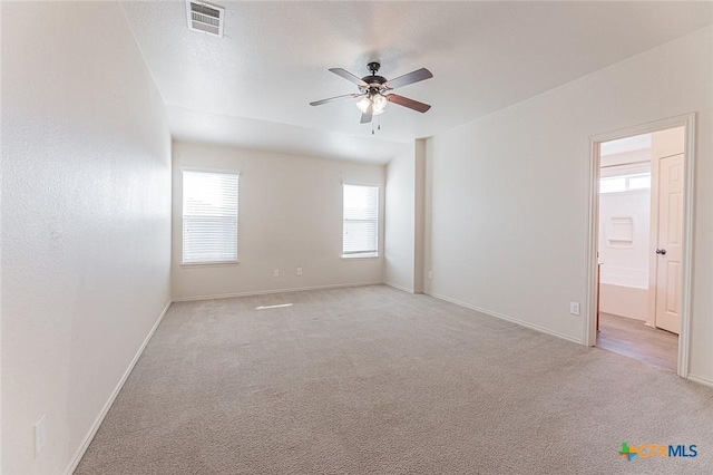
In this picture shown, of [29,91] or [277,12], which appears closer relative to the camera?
[29,91]

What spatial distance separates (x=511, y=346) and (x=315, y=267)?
3726 millimetres

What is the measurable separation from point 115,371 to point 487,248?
4177 mm

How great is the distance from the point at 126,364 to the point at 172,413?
0.76 metres

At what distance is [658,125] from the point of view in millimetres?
2592

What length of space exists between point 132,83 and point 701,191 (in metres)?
4.58

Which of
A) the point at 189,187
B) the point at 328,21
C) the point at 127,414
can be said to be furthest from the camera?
the point at 189,187

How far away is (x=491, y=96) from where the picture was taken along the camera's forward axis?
3539mm

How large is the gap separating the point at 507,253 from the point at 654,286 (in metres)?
1.73

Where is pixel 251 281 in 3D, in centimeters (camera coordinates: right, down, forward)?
(-187, 78, 538)

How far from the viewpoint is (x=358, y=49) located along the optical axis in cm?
259

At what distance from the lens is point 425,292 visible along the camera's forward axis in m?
5.43

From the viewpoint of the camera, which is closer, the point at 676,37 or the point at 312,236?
the point at 676,37

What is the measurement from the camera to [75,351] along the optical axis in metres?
1.53

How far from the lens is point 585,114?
309 centimetres

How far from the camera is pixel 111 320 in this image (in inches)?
79.8

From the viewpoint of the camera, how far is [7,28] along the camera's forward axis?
105cm

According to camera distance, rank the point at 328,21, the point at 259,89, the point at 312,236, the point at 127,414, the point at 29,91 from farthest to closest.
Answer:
the point at 312,236 → the point at 259,89 → the point at 328,21 → the point at 127,414 → the point at 29,91

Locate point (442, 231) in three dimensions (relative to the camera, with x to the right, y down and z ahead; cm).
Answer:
(144, -10, 505)

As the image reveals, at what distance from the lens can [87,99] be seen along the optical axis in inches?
65.2

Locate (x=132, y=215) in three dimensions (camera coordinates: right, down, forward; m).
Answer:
(-1.81, -0.18, 2.44)

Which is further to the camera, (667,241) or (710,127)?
(667,241)

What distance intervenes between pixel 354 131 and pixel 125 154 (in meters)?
3.32
